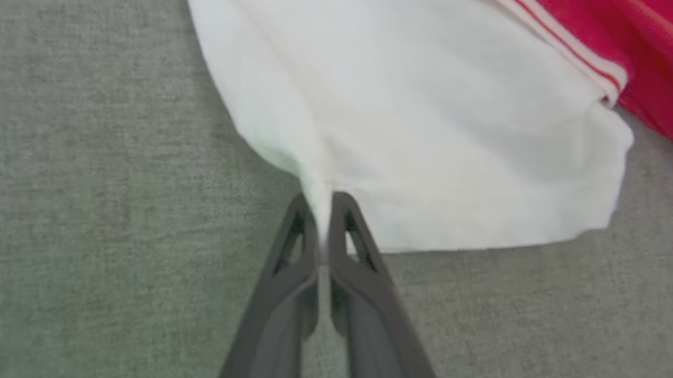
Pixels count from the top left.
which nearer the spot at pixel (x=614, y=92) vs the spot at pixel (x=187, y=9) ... The spot at pixel (x=187, y=9)
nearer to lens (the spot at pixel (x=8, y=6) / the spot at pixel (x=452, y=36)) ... The spot at pixel (x=8, y=6)
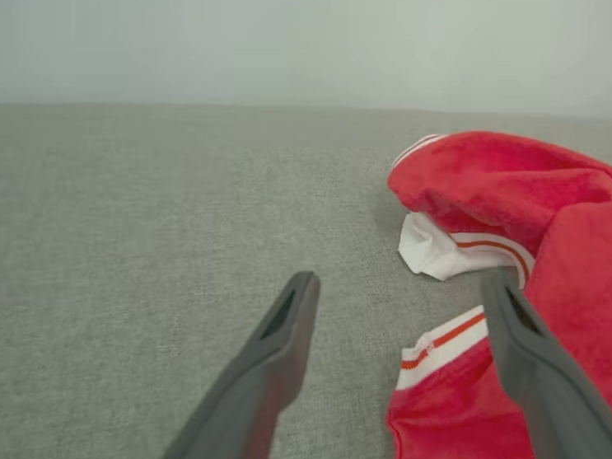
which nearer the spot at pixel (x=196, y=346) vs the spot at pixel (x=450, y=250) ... The spot at pixel (x=196, y=346)
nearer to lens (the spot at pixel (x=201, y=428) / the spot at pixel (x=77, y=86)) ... The spot at pixel (x=201, y=428)
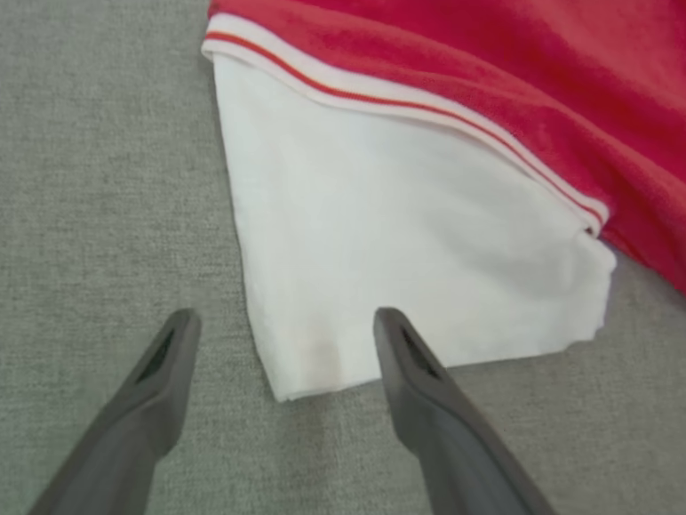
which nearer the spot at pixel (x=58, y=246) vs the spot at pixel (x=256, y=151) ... The spot at pixel (x=58, y=246)
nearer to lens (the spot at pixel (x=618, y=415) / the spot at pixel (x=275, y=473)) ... The spot at pixel (x=275, y=473)
